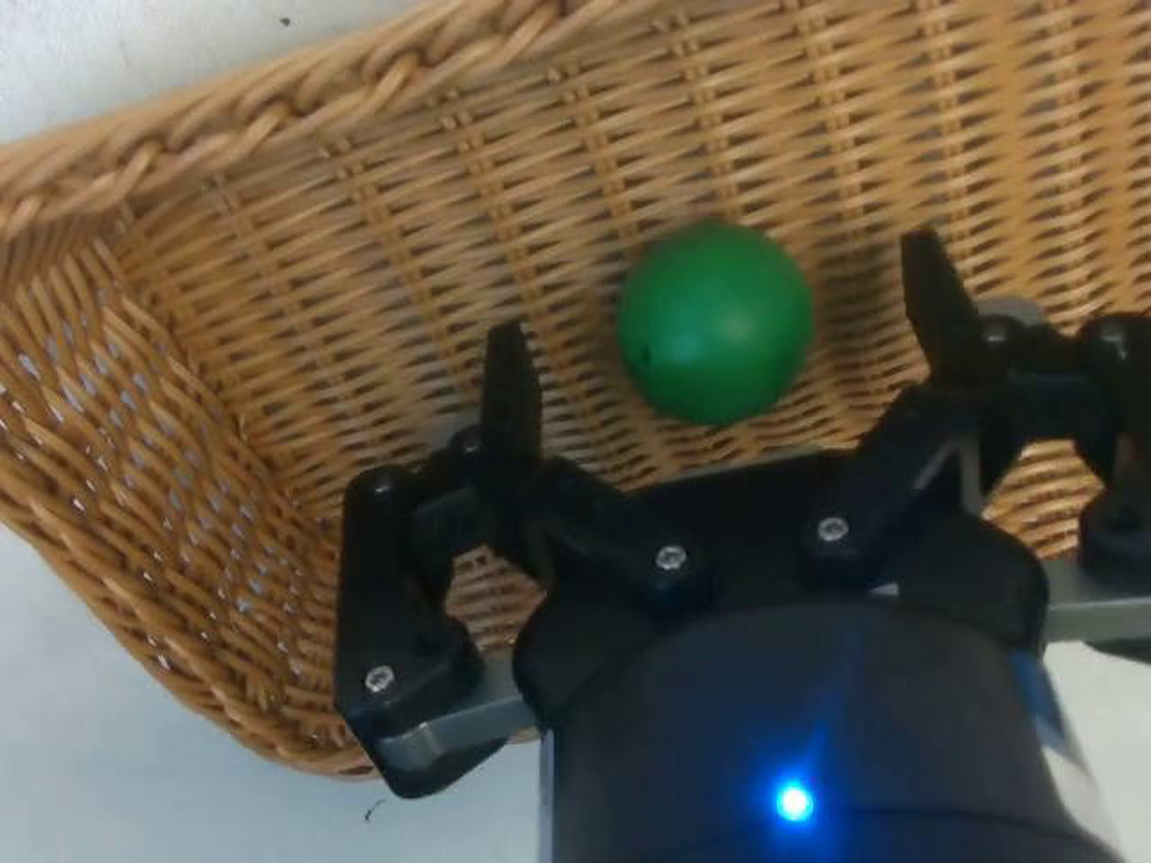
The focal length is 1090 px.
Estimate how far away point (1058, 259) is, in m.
0.268
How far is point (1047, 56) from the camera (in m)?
0.239
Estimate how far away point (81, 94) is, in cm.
24.0
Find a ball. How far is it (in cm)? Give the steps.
Position in the image: (716, 319)
Edge pixels: (683, 418), (746, 228)
Span in pixels = √((746 − 683)² + (418 − 228)²) = 200 px
Physical span ≈ 4.5 cm
Depth = focal length × physical span ÷ span in pixels = 1090 × 4.5 ÷ 200 = 24.5 cm
